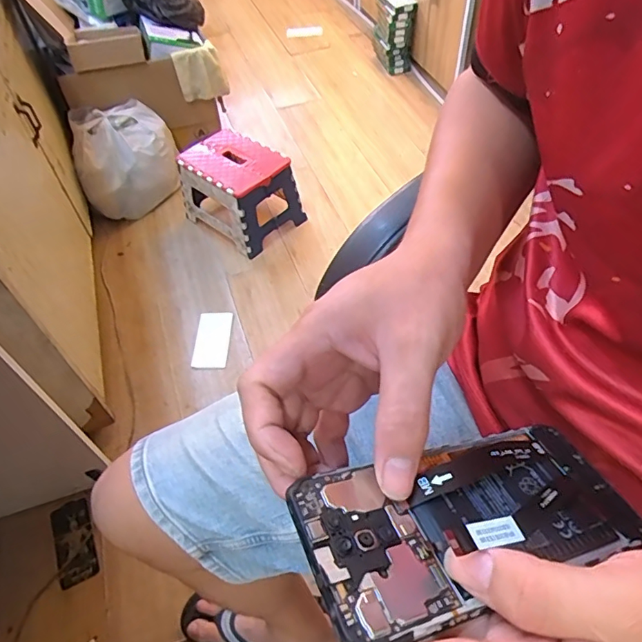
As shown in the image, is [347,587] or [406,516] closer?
[347,587]

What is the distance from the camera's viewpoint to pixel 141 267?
1418 millimetres

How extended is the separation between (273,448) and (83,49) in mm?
1714

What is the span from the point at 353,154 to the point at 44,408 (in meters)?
1.29

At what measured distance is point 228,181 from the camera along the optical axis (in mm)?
1277

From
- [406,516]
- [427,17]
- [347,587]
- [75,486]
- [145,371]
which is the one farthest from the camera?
[427,17]

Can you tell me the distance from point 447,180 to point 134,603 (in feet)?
2.98

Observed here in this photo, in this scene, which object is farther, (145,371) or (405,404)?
(145,371)

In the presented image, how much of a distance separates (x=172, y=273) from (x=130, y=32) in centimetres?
83.5

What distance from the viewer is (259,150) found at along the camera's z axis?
138.3 centimetres

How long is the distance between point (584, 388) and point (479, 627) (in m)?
0.14

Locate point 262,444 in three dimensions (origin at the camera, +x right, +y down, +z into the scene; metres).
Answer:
(-0.027, 0.056, 0.228)

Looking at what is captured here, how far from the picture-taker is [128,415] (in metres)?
1.10

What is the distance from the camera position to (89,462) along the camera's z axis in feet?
3.12

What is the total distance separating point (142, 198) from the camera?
1521mm

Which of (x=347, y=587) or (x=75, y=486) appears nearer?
(x=347, y=587)

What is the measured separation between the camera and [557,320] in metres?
0.30

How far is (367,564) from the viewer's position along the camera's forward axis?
0.19 meters

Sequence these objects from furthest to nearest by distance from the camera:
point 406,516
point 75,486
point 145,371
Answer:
point 145,371
point 75,486
point 406,516

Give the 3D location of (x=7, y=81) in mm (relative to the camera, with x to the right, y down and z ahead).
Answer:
(-706, -539, 1123)

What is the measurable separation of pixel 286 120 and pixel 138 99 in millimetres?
512

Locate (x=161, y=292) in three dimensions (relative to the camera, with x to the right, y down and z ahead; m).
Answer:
(-0.424, -0.076, 1.327)

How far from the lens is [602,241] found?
23.5 cm
